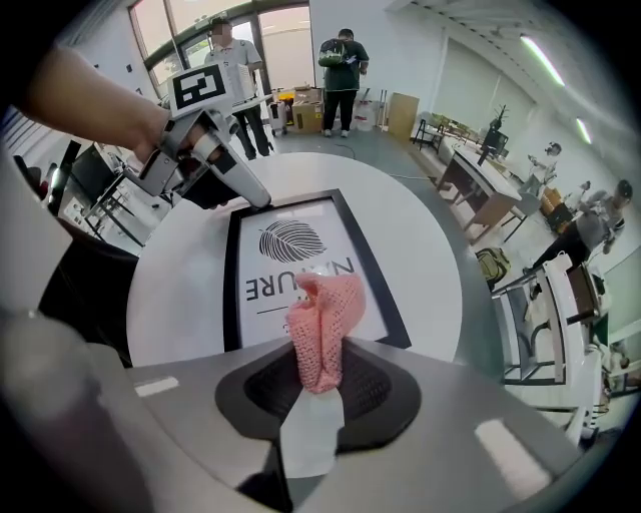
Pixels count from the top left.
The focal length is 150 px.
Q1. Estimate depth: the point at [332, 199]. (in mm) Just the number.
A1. 200

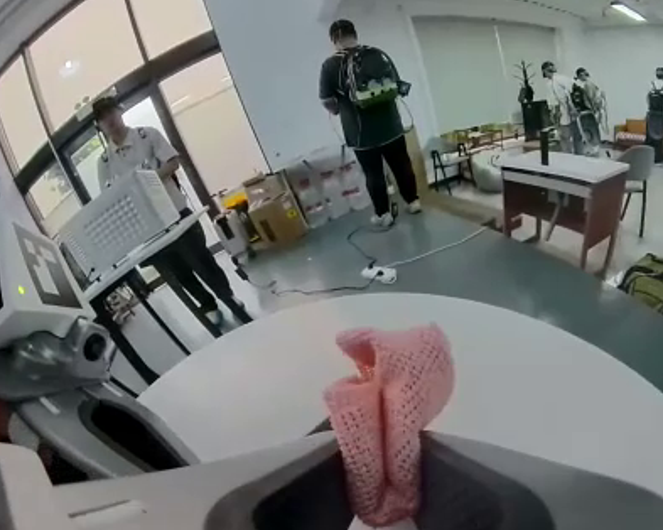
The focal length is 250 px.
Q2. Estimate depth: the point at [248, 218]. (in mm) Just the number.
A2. 2953

